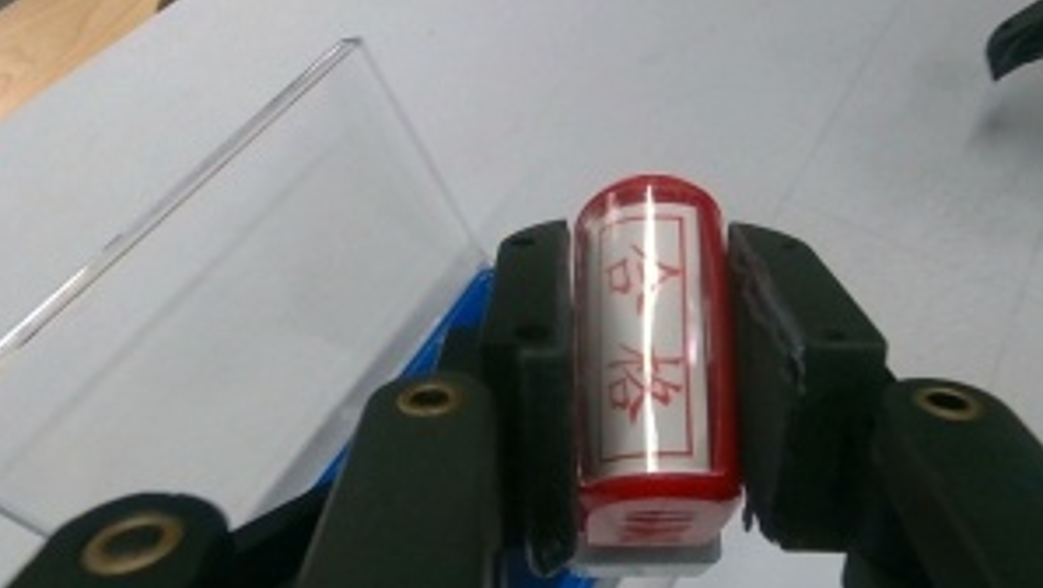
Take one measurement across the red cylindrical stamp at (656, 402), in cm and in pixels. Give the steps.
Real size ≈ 5.3 cm
Endpoints: (650, 176), (660, 543)
Apparent size = √((660 − 650)² + (543 − 176)²) = 367 px
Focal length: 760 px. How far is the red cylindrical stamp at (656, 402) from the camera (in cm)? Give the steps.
Distance from the camera = focal length × real size / apparent size = 760 × 5.3 / 367 = 11.0 cm
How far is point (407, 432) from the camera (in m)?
0.074
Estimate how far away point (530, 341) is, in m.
0.085
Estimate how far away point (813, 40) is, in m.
0.353
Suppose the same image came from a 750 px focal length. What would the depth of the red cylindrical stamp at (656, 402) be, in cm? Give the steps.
Distance from the camera = focal length × real size / apparent size = 750 × 5.3 / 367 = 10.8 cm
